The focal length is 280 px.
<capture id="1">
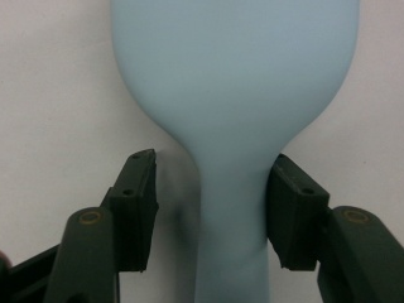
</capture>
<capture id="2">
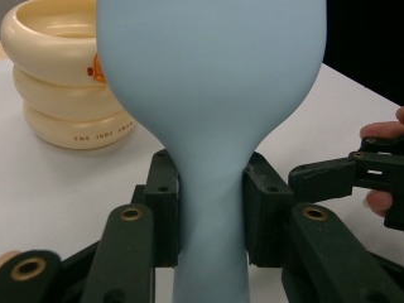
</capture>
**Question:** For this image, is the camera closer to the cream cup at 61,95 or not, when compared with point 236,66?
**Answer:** no

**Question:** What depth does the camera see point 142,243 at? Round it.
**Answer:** approx. 6 cm

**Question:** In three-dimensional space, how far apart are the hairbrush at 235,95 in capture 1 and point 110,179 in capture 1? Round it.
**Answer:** approx. 6 cm

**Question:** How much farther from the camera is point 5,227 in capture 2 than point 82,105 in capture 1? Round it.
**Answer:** 7 cm

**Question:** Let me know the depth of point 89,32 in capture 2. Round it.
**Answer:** approx. 24 cm

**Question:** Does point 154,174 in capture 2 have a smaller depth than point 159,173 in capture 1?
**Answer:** yes

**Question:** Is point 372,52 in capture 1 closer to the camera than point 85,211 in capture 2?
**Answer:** yes

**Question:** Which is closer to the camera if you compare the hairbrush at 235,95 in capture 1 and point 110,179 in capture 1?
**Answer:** the hairbrush at 235,95 in capture 1

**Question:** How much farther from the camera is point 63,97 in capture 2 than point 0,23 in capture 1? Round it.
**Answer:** 9 cm

